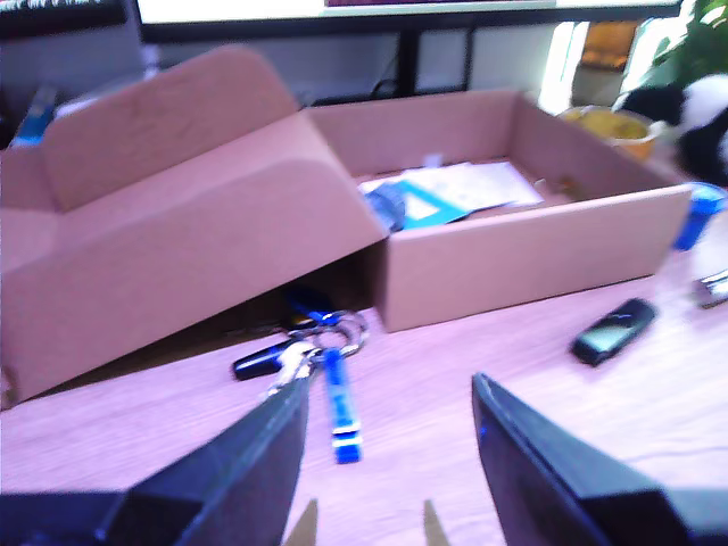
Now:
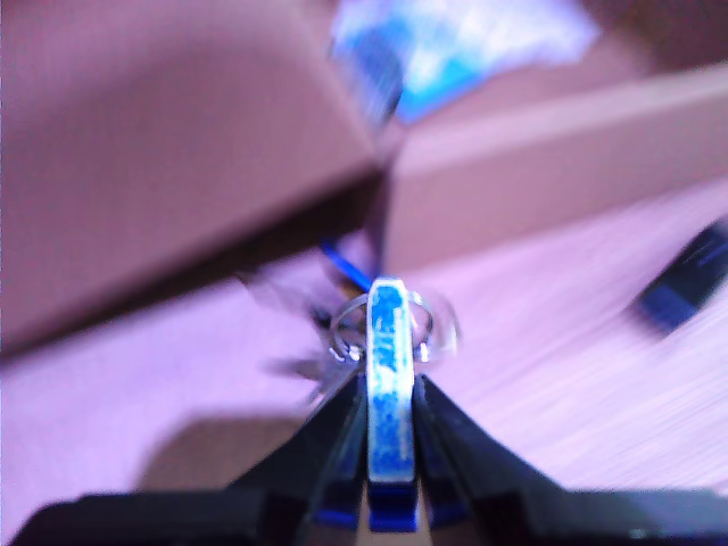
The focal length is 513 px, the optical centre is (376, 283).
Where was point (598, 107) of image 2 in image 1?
[515, 212]
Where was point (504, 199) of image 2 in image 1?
[466, 272]
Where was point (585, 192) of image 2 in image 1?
[525, 274]
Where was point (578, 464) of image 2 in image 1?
hidden
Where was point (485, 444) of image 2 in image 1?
on the gripper
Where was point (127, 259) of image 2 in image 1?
[230, 297]
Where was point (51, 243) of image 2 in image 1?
[192, 280]
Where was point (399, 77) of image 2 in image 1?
[403, 216]
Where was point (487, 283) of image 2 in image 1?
[462, 336]
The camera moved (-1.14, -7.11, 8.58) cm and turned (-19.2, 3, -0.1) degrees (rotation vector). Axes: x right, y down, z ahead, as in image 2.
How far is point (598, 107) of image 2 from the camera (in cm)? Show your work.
Same point in image 1: (515, 212)
Lens distortion: small
With the camera's turn undone = (515, 212) rotated by (19.2, -3, 0.1) degrees = (500, 23)
Parallax in x = 500 - 598 = -98 px
Pixels from centre = 500 - 376 = 124 px
Depth = (focal length × move right - pixels from centre × move ahead) / parallax = (513 × (-1.14) - 124 × 8.58) / (-98) = (-584.82 - 1063.92) / (-98) = -1648.74 / (-98) = 16.8 cm
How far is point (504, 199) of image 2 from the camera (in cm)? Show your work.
Same point in image 1: (466, 272)
Lens distortion: small
With the camera's turn undone = (466, 272) rotated by (19.2, -3, 0.1) degrees = (444, 93)
Parallax in y = 93 - 199 = -106 px
Pixels from centre = 93 - 283 = -190 px
Depth = (focal length × move down - pixels from centre × move ahead) / parallax = (513 × (-7.11) - (-190) × 8.58) / (-106) = (-3647.43 - (-1630.2)) / (-106) = -2017.23 / (-106) = 19.0 cm
